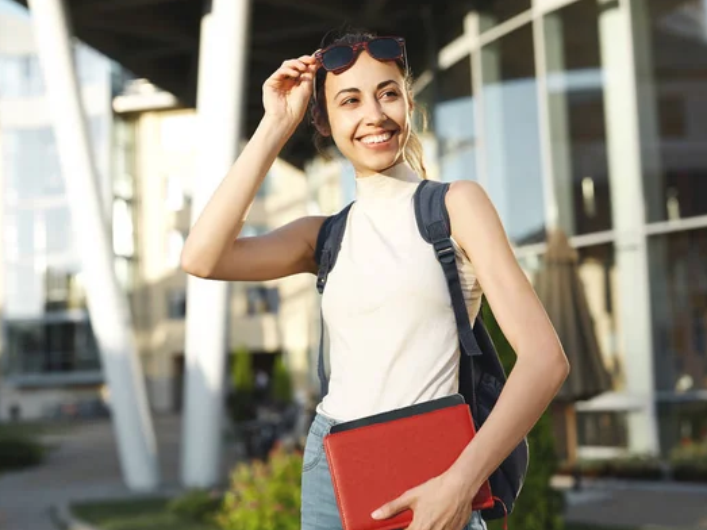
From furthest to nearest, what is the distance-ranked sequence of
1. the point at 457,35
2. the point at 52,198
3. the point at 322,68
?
the point at 52,198 → the point at 457,35 → the point at 322,68

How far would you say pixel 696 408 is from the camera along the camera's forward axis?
1019cm

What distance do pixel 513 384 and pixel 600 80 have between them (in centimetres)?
1058

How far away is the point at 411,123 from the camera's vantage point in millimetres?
1921

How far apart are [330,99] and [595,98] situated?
33.6 feet

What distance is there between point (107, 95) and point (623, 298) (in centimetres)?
3263

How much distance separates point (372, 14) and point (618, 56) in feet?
13.0

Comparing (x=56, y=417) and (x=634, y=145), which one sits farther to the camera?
(x=56, y=417)

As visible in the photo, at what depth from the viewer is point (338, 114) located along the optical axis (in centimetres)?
182

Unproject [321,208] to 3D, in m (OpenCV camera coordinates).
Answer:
(-0.76, -1.31, 21.85)

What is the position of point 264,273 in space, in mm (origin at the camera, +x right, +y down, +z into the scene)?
(-188, 19, 1972)

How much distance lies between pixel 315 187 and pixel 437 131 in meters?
8.66

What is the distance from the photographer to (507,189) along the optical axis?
1247 cm

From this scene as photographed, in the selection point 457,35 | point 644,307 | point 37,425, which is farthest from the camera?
point 37,425

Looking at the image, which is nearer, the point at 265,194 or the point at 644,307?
the point at 644,307

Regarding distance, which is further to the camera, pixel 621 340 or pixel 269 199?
pixel 269 199

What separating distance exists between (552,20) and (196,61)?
6.24 metres

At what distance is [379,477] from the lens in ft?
5.08

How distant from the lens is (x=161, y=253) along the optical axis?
131 ft

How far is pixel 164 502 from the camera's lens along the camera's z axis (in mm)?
10382

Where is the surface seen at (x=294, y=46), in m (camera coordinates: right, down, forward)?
(-0.98, -3.60, 15.43)

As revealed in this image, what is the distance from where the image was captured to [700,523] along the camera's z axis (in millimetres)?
7750

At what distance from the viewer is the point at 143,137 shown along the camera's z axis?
131ft
